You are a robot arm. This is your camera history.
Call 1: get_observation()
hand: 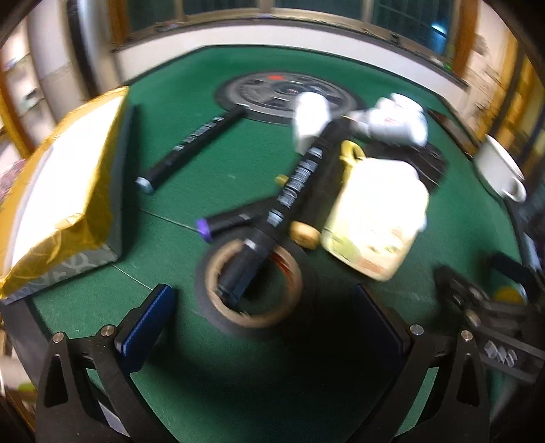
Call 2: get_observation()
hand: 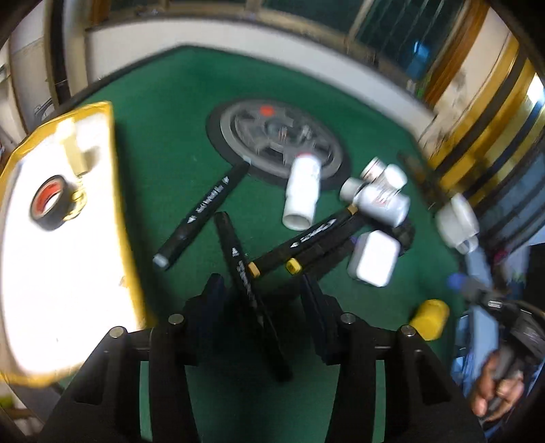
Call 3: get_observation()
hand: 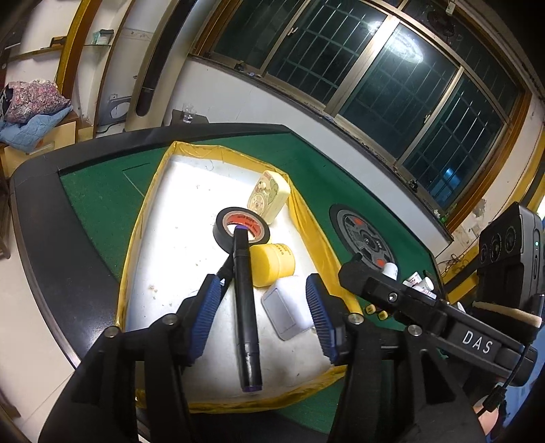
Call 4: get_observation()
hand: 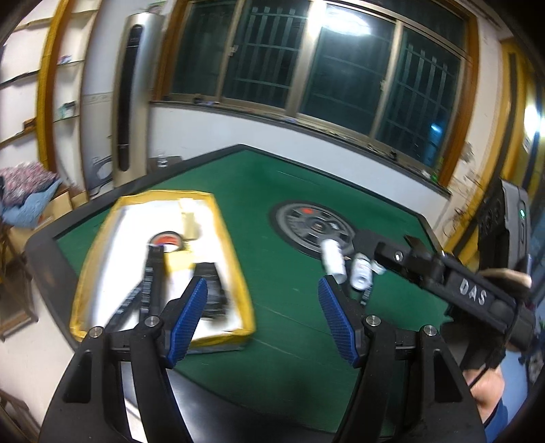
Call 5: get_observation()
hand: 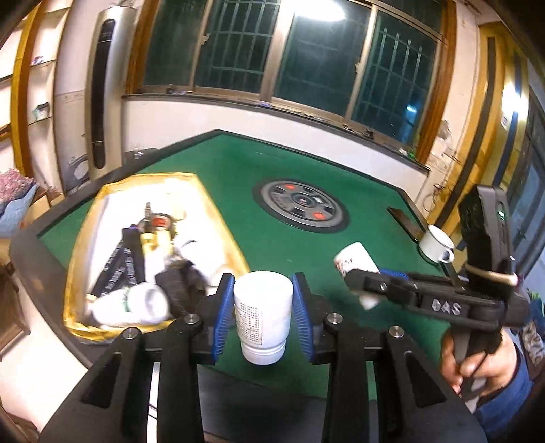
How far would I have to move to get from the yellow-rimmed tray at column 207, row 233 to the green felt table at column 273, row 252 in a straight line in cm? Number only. 10.0
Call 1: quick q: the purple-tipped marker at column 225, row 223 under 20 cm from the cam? Yep
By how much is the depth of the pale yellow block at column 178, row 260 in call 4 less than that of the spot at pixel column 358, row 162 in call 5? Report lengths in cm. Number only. 111.3
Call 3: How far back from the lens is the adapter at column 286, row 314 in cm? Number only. 15.0
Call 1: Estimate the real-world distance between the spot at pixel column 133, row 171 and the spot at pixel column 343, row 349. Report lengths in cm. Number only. 21.8
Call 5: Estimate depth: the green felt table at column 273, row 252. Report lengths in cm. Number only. 31.1
